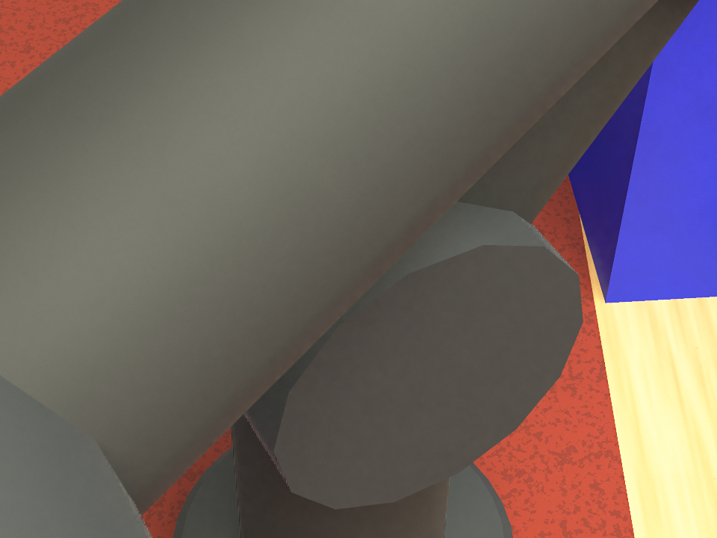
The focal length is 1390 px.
**Tell me how far into the scene the point at (247, 177) sits, measured from the camera.**
0.232 metres.

**How big is the depth gap between the point at (524, 428) and the point at (132, 119)?**
0.352 metres.

**Roughly how far is the point at (77, 154) from the point at (656, 199) in the actual scene?**
0.400 metres.

